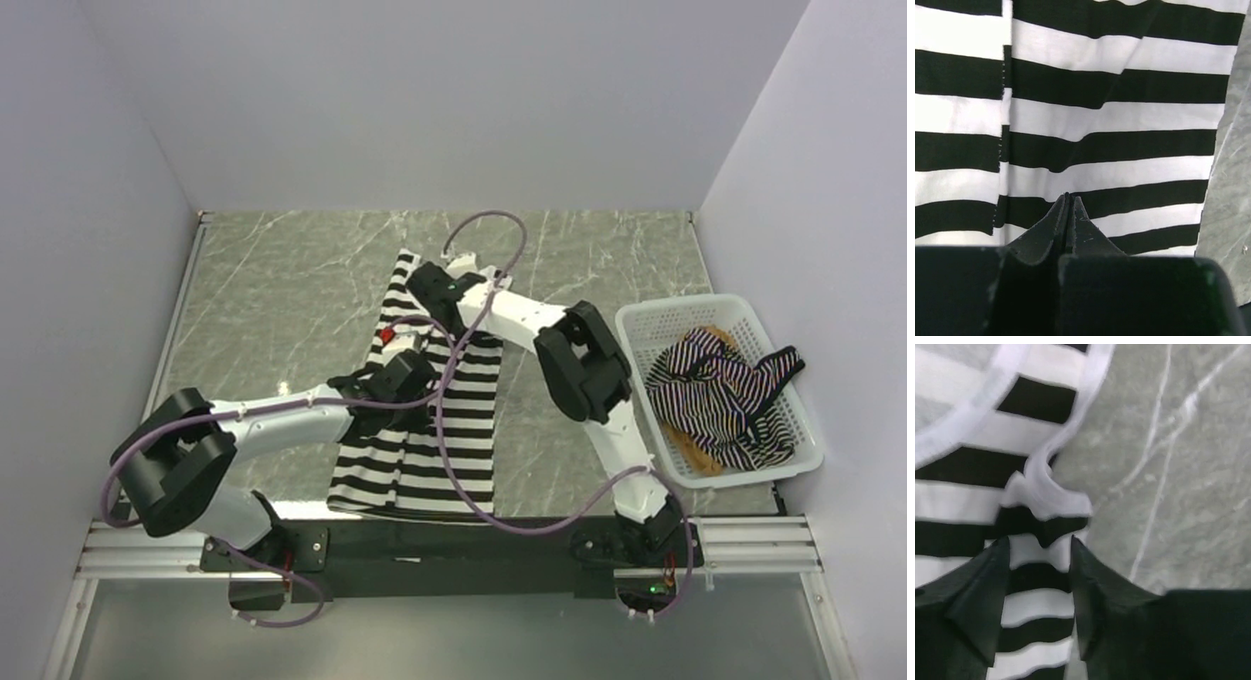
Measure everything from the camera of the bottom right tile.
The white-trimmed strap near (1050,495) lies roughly 3 centimetres from the fingertips.
